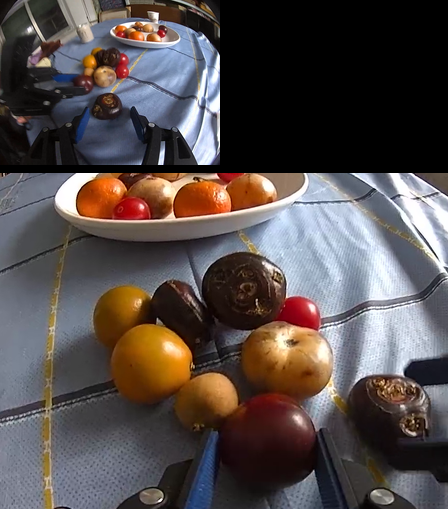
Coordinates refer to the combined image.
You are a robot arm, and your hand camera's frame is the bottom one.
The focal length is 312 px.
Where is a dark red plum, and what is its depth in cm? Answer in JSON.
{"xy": [268, 434], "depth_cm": 10.9}
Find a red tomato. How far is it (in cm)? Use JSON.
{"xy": [300, 312], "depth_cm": 16.9}
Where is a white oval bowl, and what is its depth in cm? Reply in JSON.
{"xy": [270, 206], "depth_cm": 21.3}
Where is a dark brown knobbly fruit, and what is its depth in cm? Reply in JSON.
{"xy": [389, 409], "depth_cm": 13.5}
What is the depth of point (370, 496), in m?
0.075
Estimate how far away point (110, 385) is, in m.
0.152
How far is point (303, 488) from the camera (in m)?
0.127
